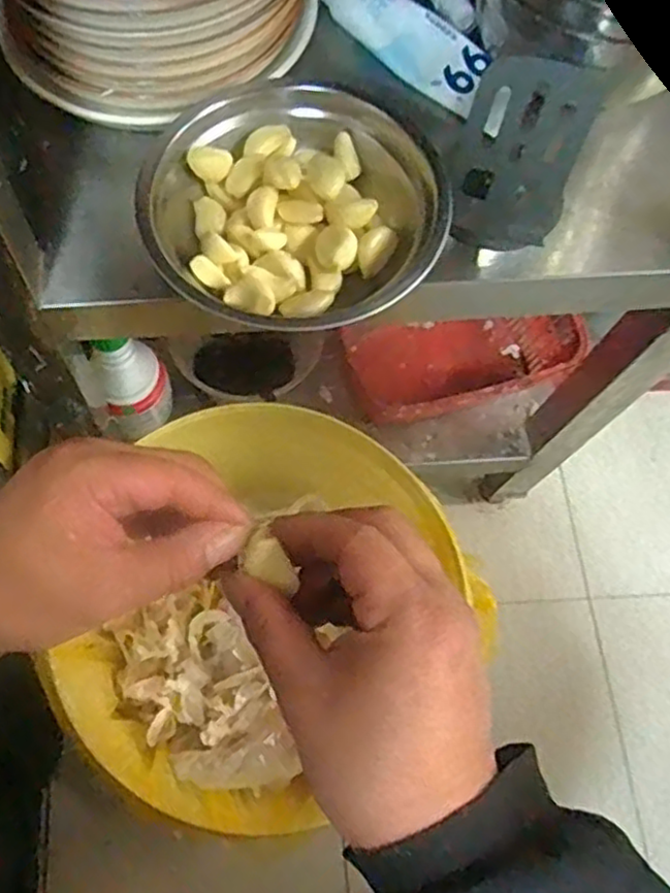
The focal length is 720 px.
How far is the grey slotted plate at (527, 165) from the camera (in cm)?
37.7
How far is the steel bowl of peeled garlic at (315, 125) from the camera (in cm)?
39.6
